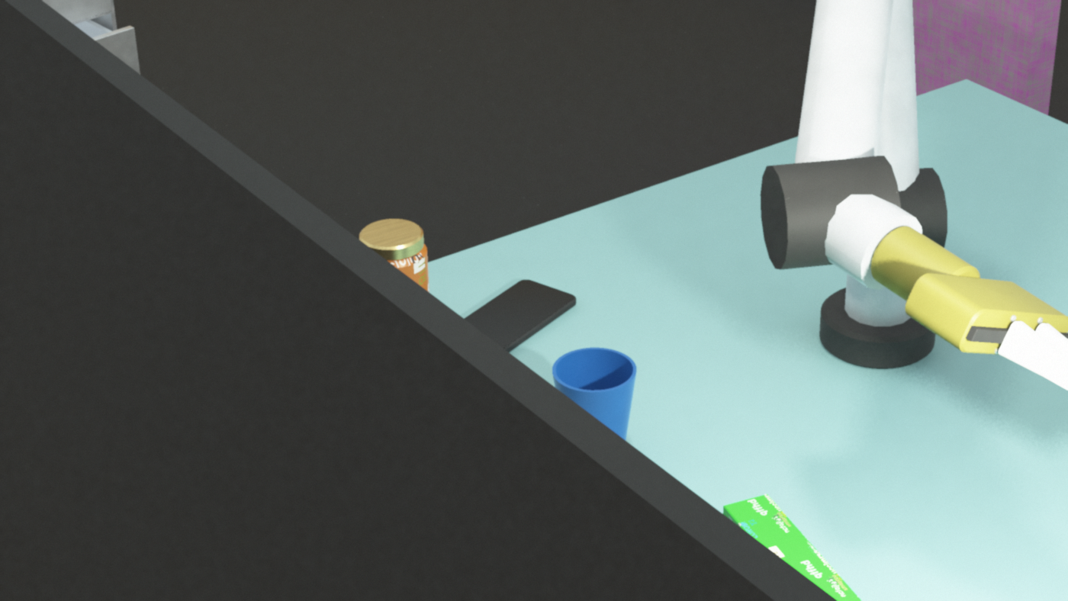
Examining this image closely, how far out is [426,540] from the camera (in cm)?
105.3

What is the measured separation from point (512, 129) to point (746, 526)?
9.023ft

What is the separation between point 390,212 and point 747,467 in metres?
2.218

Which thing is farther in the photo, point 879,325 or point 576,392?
point 879,325

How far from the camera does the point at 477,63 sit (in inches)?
177.84

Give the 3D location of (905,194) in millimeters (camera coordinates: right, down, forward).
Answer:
(335, -96, 1830)

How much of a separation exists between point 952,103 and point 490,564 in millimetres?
1537

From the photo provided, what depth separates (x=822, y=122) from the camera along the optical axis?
1.606 meters

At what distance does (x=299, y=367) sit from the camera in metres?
1.126

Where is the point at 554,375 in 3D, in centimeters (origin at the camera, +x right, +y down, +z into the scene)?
(1.8, 6.4, 173.3)

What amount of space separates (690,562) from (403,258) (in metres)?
1.052

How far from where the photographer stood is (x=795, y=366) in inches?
74.70

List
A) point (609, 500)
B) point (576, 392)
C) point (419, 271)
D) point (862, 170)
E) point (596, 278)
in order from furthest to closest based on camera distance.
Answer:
point (596, 278)
point (419, 271)
point (576, 392)
point (862, 170)
point (609, 500)

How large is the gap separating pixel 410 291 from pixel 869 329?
0.953 m

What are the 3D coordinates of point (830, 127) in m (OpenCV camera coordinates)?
(0.234, -0.136, 1.599)

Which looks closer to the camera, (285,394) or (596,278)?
(285,394)

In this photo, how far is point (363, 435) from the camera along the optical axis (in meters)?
1.080

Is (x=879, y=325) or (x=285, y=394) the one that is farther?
(x=879, y=325)

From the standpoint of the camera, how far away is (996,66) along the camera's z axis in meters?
3.736

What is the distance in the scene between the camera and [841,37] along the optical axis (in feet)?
5.427

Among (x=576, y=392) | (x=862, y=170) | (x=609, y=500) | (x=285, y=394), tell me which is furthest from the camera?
(x=576, y=392)

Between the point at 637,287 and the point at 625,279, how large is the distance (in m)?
0.021

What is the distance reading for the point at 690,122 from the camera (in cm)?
422.5
